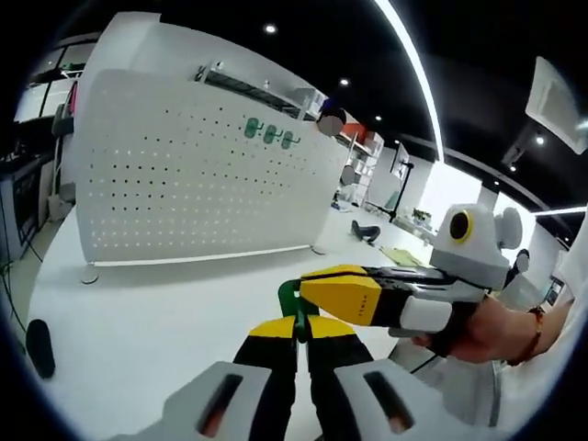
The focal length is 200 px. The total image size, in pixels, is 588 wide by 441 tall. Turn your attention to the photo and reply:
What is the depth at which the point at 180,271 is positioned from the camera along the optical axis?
353 mm

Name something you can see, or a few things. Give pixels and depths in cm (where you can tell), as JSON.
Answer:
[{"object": "white perforated mounting plate", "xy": [184, 184], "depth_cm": 32.1}, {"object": "green hook", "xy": [288, 298], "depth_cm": 12.3}, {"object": "white table", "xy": [138, 312]}]

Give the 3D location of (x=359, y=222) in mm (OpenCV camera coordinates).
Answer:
(453, -16, 1385)

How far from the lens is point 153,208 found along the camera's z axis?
0.295 meters

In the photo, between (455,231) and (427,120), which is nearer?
(455,231)

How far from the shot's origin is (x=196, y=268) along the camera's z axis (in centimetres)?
38.4

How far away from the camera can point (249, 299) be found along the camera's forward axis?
0.363 meters

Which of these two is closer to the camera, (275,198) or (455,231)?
(455,231)

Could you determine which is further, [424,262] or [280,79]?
[280,79]

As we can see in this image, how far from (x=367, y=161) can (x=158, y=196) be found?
16.011 ft

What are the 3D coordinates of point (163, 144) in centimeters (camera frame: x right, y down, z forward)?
(-23.6, -14.0, 25.8)

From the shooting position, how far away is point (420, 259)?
1012 millimetres

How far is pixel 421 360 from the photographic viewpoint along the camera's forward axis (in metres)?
0.257

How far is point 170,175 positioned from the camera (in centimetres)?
29.4

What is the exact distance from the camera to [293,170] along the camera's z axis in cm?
49.3

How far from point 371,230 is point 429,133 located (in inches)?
170.59

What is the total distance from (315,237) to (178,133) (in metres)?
0.558

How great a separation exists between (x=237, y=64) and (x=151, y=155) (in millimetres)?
2853
